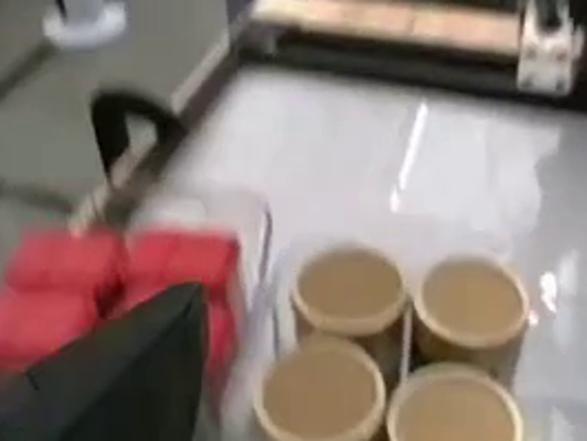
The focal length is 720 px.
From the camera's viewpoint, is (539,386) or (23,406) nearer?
(23,406)

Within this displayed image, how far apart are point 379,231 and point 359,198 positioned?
4.1 centimetres

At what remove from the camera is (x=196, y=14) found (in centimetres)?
283.9

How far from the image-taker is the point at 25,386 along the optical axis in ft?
0.239

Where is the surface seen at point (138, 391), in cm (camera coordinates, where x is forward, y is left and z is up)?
(7.9, 1.7, -1.8)

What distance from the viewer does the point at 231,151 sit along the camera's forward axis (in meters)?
0.642

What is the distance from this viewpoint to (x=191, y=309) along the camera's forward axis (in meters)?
0.097

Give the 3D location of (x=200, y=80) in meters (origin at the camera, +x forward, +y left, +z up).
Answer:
(0.706, 0.089, 0.137)

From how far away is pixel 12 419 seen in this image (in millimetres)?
66

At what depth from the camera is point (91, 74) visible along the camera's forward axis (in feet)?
8.302

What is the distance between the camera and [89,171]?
2.101m

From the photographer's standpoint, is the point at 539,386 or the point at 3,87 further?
the point at 3,87

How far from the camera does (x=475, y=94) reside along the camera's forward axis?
2.254 ft

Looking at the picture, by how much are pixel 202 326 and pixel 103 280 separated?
1.080 ft

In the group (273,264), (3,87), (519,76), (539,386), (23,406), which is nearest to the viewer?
(23,406)

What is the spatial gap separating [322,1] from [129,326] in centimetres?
81.8

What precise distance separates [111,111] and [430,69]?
31.1 cm
